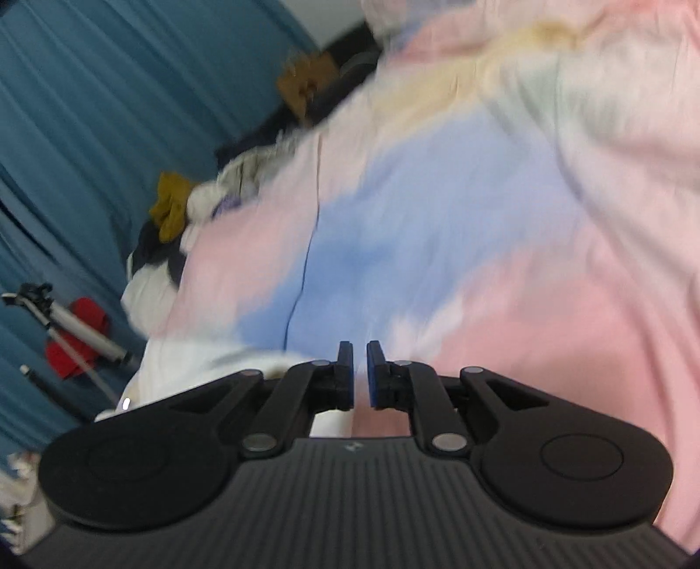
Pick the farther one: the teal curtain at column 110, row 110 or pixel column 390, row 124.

My answer is the teal curtain at column 110, row 110.

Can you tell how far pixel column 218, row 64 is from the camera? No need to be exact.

The depth is 1300 mm.

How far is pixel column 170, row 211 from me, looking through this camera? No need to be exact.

997 mm or so.

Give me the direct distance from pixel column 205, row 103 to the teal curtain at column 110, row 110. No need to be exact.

They're about 495 mm apart.

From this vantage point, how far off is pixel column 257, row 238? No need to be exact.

Pixel column 257, row 238 sits about 431 mm away.

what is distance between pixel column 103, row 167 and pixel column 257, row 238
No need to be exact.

approx 1275 mm

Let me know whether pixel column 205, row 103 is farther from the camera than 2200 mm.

No.

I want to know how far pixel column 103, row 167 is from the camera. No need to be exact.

Maybe 1086 mm.

